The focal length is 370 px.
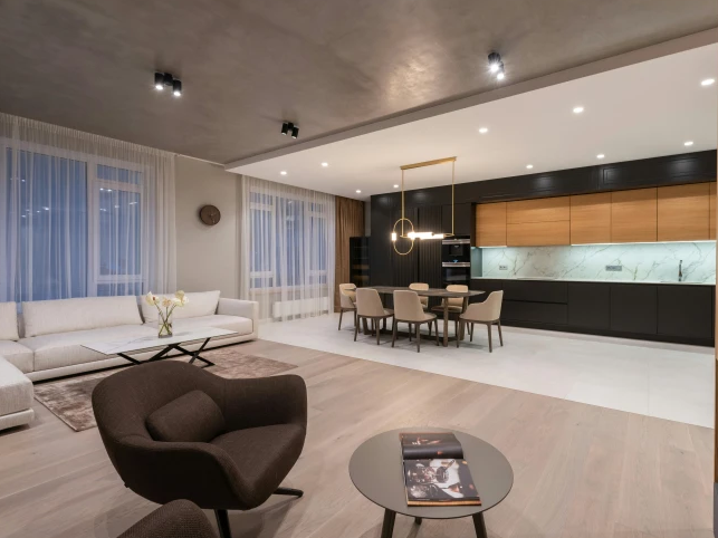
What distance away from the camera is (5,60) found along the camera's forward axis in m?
3.24

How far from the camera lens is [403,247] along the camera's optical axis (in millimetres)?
8183

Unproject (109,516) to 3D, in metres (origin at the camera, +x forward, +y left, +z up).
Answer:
(1.89, 1.18, -1.18)

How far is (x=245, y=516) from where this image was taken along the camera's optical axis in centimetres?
184

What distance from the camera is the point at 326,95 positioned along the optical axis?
367 cm

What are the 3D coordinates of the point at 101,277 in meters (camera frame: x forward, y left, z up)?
(5.21, 3.37, -0.11)

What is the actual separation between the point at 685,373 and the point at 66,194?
7.51 meters

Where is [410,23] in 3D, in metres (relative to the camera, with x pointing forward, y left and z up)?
(2.48, -0.35, 1.66)

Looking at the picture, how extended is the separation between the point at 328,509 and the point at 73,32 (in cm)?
354

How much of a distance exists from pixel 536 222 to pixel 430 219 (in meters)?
2.11

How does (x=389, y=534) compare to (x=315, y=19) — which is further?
(x=315, y=19)

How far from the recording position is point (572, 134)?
13.6 ft

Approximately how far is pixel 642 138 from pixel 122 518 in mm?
5833

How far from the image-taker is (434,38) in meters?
2.63

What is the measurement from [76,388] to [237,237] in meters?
3.77

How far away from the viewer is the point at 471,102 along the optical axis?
11.4ft

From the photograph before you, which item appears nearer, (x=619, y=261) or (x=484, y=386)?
(x=484, y=386)

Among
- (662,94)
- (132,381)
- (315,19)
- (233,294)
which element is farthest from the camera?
(233,294)

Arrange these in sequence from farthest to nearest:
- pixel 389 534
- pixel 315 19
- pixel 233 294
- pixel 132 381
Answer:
pixel 233 294 > pixel 315 19 > pixel 132 381 > pixel 389 534

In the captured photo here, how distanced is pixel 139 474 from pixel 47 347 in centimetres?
328

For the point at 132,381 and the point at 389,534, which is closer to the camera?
the point at 389,534

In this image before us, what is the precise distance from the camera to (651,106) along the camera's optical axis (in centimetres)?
336

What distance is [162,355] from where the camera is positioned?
168 inches
